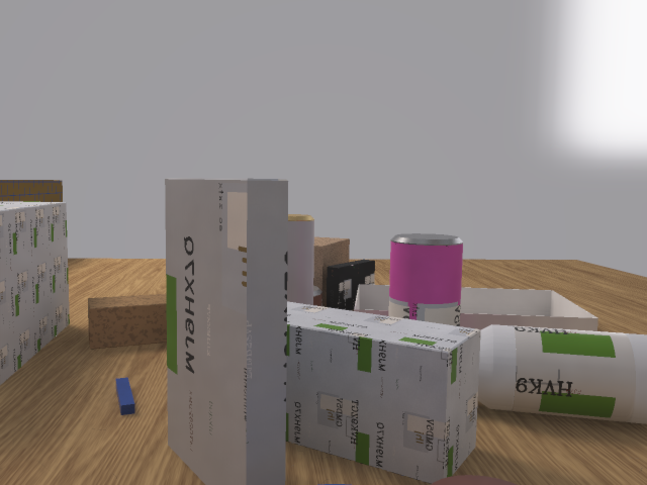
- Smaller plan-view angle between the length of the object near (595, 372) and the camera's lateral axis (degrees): 13
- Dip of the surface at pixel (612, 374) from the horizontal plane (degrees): 71
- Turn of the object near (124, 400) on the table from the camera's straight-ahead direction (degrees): 23
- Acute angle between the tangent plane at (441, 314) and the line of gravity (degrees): 0
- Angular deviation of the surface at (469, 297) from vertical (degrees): 0
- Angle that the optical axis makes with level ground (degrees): 6
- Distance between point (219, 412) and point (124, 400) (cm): 15.9
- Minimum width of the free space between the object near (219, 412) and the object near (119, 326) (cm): 24.3
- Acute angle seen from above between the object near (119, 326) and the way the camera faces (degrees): 67
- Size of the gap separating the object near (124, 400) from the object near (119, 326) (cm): 12.3
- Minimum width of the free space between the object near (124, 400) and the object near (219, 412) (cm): 6.4
